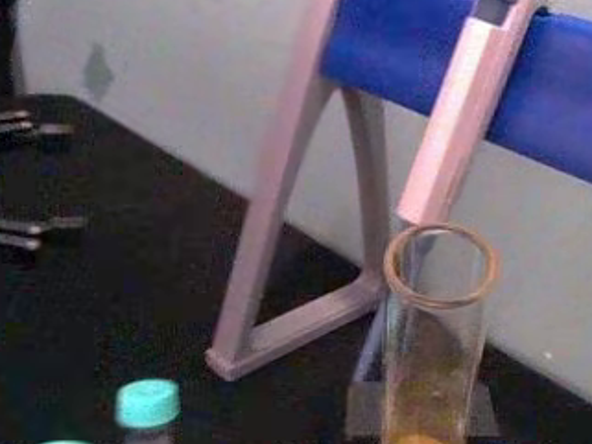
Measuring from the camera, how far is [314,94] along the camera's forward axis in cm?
42.8

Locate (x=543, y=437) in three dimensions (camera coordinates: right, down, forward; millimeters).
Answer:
(156, 136, 450)

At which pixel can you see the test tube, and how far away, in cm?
(436, 369), 11.6 cm

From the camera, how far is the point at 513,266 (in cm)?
50.5

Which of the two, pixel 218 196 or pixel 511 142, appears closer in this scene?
pixel 511 142

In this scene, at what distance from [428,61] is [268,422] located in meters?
0.24

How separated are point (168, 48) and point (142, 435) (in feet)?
1.78

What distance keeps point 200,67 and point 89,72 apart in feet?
0.76

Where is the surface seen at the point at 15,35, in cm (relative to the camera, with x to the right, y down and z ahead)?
(-37.9, -25.5, 102.4)

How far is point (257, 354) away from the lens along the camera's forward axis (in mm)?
494

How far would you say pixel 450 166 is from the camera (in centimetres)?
33.3

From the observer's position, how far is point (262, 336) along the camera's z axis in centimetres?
50.7

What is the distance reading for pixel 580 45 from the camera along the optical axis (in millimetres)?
308

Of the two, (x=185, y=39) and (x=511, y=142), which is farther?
(x=185, y=39)

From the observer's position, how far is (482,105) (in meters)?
0.32

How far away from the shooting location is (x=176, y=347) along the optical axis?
0.51 metres

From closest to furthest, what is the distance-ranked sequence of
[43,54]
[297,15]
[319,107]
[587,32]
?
[587,32] < [319,107] < [297,15] < [43,54]

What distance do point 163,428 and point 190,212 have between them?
0.41 metres
